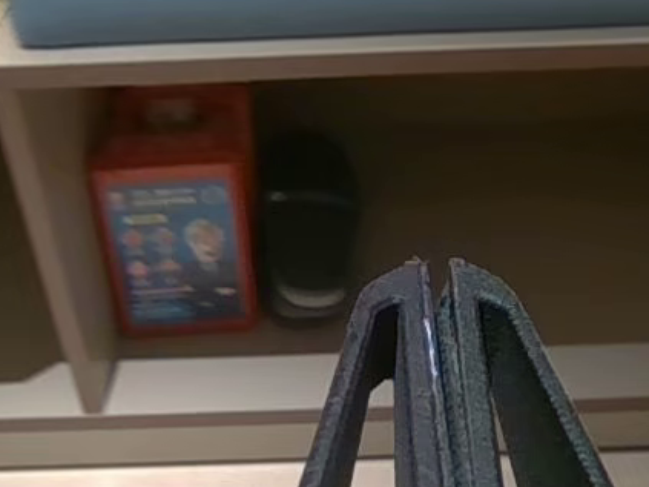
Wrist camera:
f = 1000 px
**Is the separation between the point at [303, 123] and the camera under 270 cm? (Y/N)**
Y

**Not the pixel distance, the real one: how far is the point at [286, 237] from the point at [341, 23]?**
Approx. 34 cm

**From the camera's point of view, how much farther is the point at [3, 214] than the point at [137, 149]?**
Approx. 24 cm

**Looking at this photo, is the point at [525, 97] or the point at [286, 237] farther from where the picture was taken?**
The point at [525, 97]

